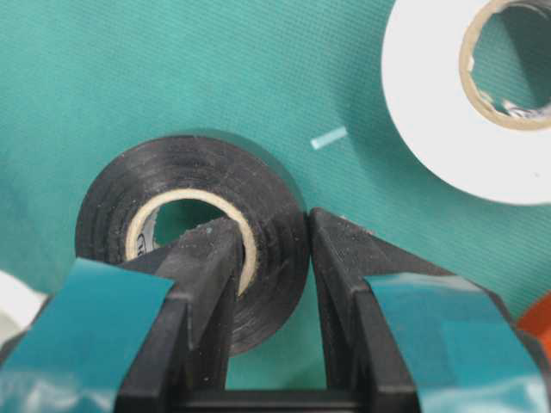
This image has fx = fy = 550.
Q: Let me know the depth of the spot at pixel (135, 126). A rough figure will do.
A: It's roughly 179 mm from the lens.
Q: Check: the spot at pixel (114, 64) nearer than 80 mm to camera? Reply YES or NO.
A: NO
Q: Looking at this photo, what's the depth of the spot at pixel (488, 137)? A rough figure will do.
A: I'd say 146 mm.
Q: Tell me how far into the scene the spot at pixel (413, 194) sits, measured from the camera. A rough figure will do.
A: Roughly 169 mm.
Q: Estimate depth: the spot at pixel (187, 35). A rough figure will do.
A: Estimated at 172 mm.
